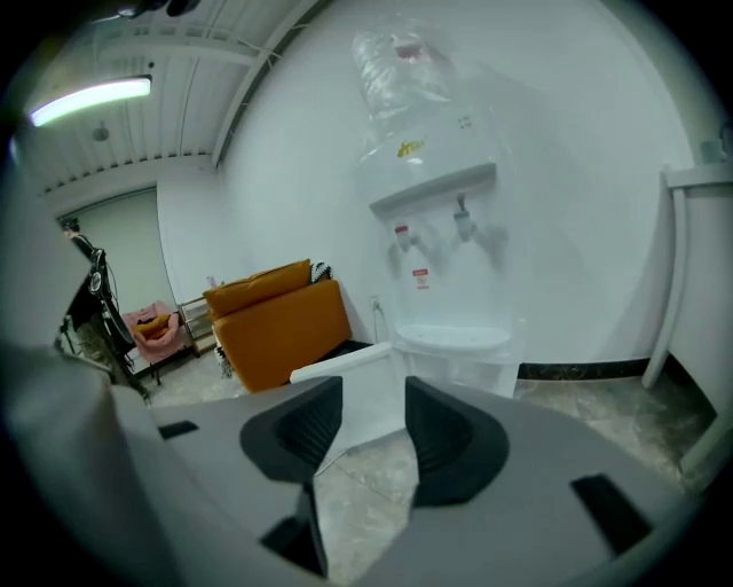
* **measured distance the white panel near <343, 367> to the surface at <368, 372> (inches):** 2.9
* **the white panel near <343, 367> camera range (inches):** 16.8
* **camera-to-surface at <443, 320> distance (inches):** 13.9
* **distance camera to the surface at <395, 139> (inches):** 10.1
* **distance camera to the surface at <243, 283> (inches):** 25.6
